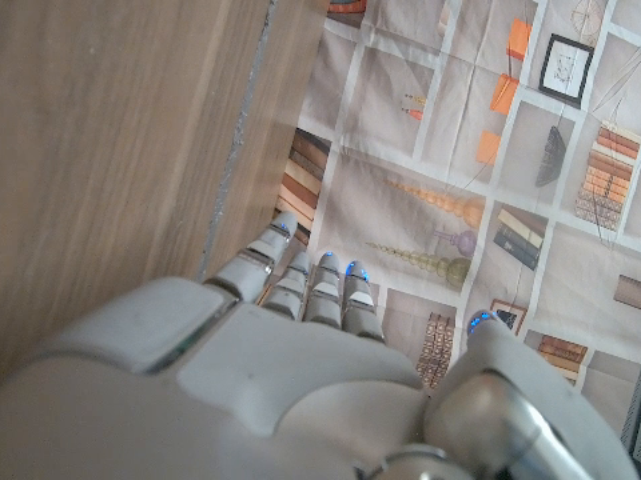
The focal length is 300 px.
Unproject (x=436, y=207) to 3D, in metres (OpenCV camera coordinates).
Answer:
(0.219, -0.057, 0.537)

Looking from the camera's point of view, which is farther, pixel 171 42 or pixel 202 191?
pixel 202 191

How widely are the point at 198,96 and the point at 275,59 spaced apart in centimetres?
16.1

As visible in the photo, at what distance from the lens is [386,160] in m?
0.539

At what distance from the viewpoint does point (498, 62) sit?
52.1 cm

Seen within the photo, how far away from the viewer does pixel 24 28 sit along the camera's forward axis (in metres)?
0.104

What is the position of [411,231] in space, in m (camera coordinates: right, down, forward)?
(0.175, -0.015, 0.543)

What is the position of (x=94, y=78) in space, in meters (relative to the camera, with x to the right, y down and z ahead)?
(-0.084, -0.056, 0.130)

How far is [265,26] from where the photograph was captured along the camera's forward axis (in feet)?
0.909

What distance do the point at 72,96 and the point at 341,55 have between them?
510 millimetres

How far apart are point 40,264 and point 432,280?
20.87 inches

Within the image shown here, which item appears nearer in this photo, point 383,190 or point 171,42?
point 171,42

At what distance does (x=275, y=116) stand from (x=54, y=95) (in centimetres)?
29.3

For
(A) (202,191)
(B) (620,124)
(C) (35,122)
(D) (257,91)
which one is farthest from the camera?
(B) (620,124)

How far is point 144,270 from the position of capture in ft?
0.650

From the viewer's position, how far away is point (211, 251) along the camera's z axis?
0.296m

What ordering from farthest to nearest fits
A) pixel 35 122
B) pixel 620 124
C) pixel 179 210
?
pixel 620 124, pixel 179 210, pixel 35 122

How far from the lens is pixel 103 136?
0.142 m

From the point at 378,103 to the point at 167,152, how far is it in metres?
0.443

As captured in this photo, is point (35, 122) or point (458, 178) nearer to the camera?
point (35, 122)

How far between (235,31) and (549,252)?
61.8cm

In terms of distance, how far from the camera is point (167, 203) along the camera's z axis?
0.203 m

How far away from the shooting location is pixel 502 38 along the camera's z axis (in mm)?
519
